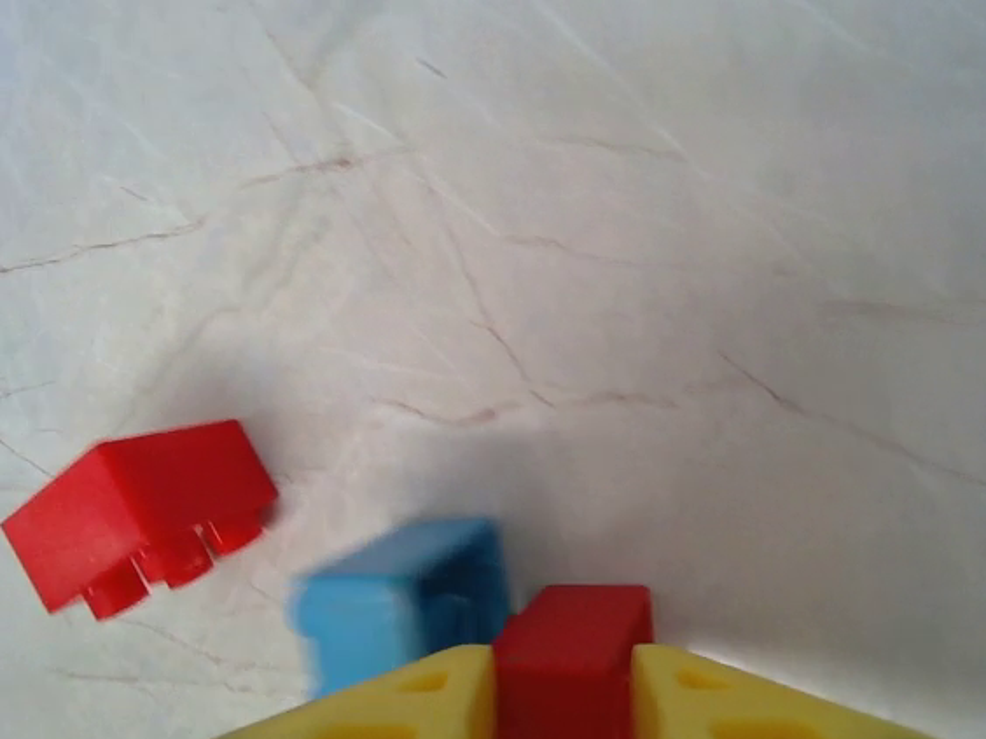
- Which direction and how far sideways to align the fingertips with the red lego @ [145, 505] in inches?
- That's 2.8 inches to the left.
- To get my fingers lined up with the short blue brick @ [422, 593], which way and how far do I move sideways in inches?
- Probably 0.8 inches to the left.
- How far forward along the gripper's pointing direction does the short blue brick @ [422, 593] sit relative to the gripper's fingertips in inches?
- Still 0.5 inches.
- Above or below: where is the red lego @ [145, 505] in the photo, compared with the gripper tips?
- The red lego @ [145, 505] appears above the gripper tips in the photo.
